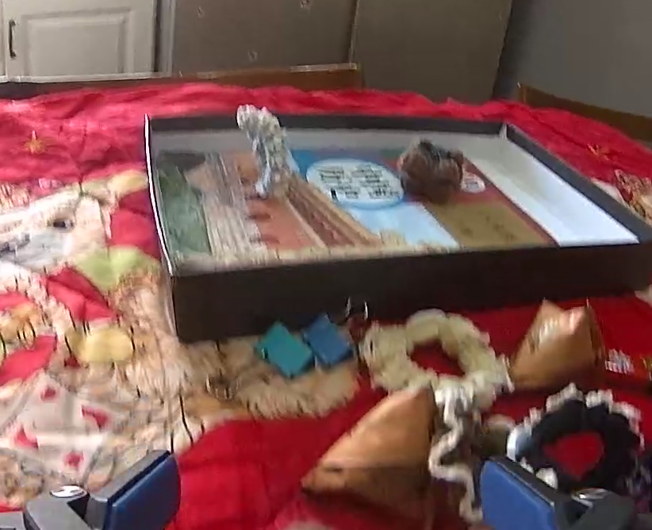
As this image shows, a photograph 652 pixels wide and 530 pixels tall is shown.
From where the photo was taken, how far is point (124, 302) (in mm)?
290

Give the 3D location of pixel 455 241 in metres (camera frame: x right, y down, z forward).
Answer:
(0.084, -0.016, 0.379)

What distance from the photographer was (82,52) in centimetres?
153.6

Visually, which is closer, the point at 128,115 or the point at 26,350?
the point at 26,350

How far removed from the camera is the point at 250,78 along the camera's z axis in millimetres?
696

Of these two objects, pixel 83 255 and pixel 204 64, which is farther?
pixel 204 64

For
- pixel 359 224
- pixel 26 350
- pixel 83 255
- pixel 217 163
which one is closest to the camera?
pixel 26 350

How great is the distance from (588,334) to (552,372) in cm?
2.4

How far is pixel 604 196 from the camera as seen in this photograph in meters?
0.410

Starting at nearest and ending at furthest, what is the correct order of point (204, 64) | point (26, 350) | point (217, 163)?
point (26, 350), point (217, 163), point (204, 64)

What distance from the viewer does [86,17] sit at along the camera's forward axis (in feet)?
4.886

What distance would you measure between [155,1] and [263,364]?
5.153 feet

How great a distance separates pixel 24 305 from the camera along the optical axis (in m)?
0.274

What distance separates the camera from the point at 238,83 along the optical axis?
2.261 feet

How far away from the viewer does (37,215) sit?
349 millimetres

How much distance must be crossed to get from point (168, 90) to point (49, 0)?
1.201 metres

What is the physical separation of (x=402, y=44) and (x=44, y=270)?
1.345 m

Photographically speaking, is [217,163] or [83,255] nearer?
[83,255]

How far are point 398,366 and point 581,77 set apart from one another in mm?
1395

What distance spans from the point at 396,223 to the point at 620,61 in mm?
1189

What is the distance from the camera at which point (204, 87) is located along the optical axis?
22.49 inches

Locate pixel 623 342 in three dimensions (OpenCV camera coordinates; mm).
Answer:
(175, 43, 314)

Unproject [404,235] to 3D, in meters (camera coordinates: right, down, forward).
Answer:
(0.050, -0.019, 0.376)
